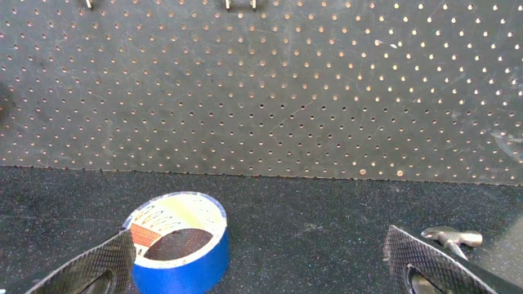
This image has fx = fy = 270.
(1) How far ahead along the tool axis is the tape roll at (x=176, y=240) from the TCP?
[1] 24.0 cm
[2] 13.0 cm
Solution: [2]
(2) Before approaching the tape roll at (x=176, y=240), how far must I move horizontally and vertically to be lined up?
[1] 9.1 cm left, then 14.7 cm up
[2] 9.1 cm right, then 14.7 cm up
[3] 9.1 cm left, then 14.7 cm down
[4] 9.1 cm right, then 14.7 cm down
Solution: [3]
